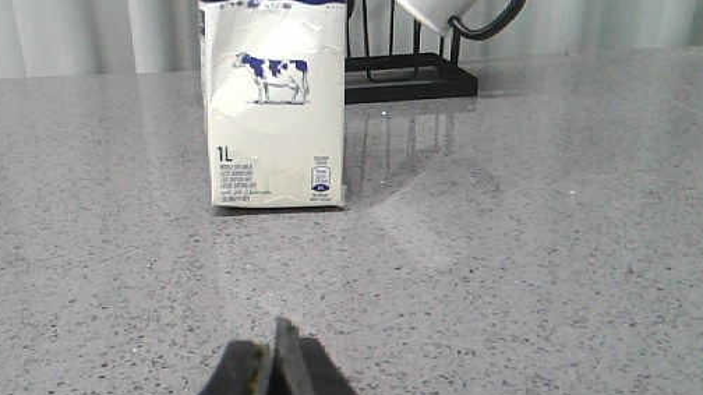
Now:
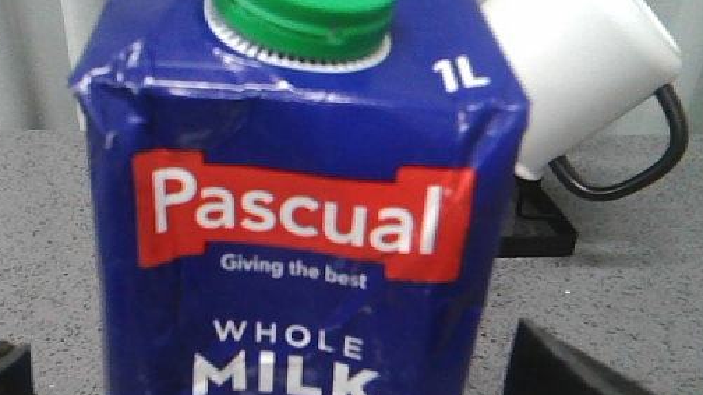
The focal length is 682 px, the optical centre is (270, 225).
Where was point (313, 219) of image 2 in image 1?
out of view
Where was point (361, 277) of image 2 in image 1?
out of view
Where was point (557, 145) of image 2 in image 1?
[446, 2]
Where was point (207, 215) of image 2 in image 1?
out of view
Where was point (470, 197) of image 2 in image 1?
out of view
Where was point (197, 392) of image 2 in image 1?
out of view
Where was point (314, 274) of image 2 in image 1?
out of view
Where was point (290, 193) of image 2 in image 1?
out of view
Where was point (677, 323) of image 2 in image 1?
[538, 112]
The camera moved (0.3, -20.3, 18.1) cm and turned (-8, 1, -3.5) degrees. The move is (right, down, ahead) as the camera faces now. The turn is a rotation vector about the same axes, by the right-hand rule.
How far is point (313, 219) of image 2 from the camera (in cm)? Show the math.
In image 1: out of view, so can't triangulate
Depth: about 11.2 cm
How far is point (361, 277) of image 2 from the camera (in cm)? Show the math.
In image 1: out of view, so can't triangulate
Depth: about 11.7 cm
